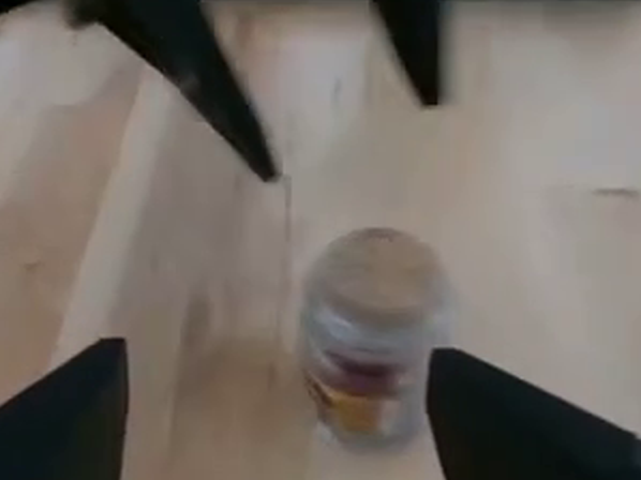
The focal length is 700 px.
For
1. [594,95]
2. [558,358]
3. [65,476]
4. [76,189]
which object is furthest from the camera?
[594,95]

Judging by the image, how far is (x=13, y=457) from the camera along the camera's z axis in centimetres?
6.4

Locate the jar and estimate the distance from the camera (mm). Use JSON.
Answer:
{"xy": [371, 335], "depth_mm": 179}

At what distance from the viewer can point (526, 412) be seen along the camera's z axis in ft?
0.280

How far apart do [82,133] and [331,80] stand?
0.128 metres

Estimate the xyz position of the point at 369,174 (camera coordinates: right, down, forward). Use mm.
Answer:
(20, -28, 306)

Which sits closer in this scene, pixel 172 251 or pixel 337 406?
pixel 337 406

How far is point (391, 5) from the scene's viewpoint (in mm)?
217

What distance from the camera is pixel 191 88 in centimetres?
18.9

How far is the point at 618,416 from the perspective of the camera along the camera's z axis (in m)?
0.227

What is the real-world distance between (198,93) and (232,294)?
0.088 metres

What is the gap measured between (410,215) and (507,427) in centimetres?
20.5

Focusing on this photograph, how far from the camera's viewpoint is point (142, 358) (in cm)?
22.9

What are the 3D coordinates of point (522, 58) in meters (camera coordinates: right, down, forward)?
(0.102, -0.094, 0.380)

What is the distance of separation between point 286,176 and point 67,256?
9.9cm

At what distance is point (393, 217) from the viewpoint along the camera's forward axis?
28.6 centimetres

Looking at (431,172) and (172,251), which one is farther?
(431,172)

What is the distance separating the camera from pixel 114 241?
26.8 centimetres
